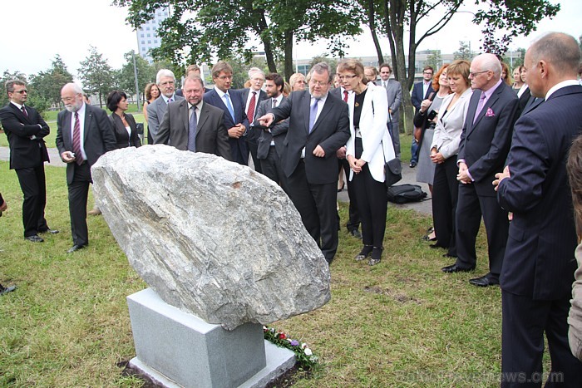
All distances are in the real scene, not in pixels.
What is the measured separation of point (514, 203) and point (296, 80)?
191 inches

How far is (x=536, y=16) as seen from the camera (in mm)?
13312

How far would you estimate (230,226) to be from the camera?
8.60 feet

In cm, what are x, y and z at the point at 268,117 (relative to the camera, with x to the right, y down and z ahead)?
(-24, -83, 497)

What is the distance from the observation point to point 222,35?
15.6 metres

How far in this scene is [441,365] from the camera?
10.5 feet

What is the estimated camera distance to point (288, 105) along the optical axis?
206 inches

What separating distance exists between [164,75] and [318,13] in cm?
940

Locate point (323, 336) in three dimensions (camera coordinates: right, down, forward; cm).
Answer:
(26, 114, 367)

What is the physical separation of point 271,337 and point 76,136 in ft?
13.4

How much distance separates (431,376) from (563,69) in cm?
208

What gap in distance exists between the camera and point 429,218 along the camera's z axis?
6.68 meters

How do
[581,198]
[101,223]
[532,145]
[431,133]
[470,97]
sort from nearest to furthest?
[581,198], [532,145], [470,97], [431,133], [101,223]

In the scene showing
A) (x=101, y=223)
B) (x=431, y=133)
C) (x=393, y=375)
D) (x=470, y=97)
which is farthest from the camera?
(x=101, y=223)

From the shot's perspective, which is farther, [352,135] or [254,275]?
[352,135]

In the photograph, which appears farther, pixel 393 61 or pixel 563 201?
pixel 393 61

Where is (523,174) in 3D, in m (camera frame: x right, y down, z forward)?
(1.22, -0.10, 2.40)

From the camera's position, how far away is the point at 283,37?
15102 millimetres

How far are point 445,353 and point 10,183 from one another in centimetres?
1170

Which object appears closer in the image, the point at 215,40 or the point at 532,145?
the point at 532,145

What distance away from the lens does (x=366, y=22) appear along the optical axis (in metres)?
15.9

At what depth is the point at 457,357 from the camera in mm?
3285

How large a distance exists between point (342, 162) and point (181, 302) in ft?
14.4
